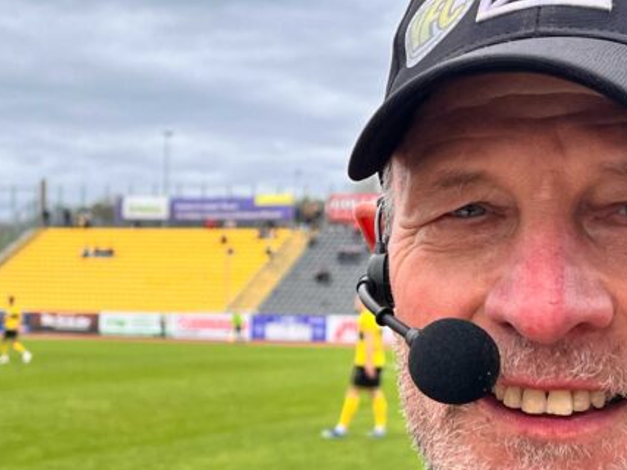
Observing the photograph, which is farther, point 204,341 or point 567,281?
point 204,341

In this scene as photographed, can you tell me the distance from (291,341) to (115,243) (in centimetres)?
2043

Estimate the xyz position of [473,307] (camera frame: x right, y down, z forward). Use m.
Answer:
(0.23, 0.10, 1.53)

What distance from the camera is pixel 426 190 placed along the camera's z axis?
159 centimetres

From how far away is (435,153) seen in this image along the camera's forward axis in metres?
1.58

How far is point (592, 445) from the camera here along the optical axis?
1424mm

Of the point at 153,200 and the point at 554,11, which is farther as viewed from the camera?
the point at 153,200

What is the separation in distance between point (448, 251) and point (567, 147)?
23cm

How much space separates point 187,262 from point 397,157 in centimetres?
5927

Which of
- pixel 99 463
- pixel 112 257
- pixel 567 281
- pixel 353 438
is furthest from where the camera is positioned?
pixel 112 257

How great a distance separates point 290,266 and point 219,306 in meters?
5.86

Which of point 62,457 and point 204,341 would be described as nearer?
point 62,457

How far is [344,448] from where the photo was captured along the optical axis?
1375cm

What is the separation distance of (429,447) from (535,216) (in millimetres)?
388

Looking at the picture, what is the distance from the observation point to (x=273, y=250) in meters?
61.0

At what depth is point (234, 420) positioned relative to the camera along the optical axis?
16322 mm

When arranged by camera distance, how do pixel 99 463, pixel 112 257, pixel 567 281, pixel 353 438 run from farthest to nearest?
pixel 112 257
pixel 353 438
pixel 99 463
pixel 567 281

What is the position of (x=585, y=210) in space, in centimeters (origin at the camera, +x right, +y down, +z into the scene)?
(37, -3, 147)

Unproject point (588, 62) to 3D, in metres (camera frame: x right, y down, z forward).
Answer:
(0.35, -0.22, 1.39)

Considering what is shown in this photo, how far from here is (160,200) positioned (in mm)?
67786

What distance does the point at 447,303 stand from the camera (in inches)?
61.2

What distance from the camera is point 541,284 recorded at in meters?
1.43

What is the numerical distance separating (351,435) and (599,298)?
1405 centimetres
